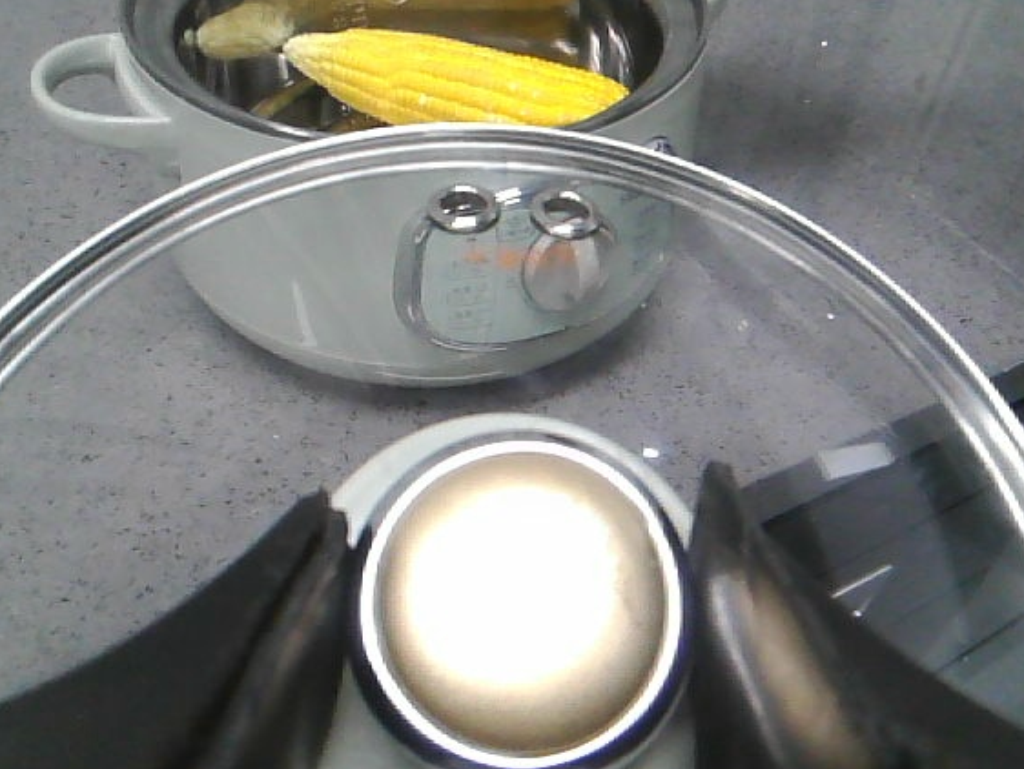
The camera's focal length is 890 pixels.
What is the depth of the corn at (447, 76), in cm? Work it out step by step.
Physical size ≈ 15.4 cm
Edges: (306, 75), (609, 79)
Apparent size = √((609 − 306)² + (79 − 75)²) = 303 px
Depth = focal length × physical size ÷ apparent size = 890 × 15.4 ÷ 303 = 45.2 cm
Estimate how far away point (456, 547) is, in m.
0.109
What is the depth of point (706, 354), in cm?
42.8
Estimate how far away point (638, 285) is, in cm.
37.6
